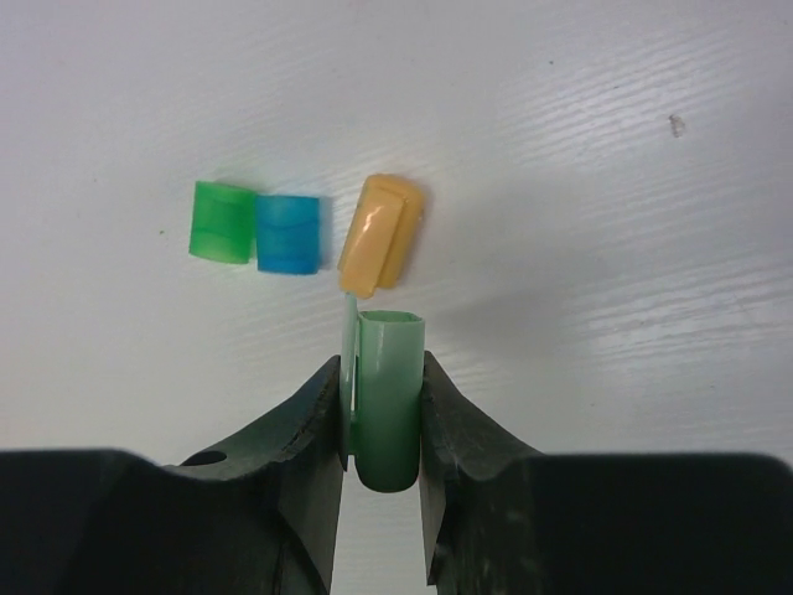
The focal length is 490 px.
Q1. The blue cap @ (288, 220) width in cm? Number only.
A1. 2.5

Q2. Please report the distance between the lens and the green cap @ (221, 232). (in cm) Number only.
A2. 19.9

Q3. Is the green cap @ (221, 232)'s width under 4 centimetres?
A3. Yes.

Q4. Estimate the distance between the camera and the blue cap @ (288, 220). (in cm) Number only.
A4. 19.0

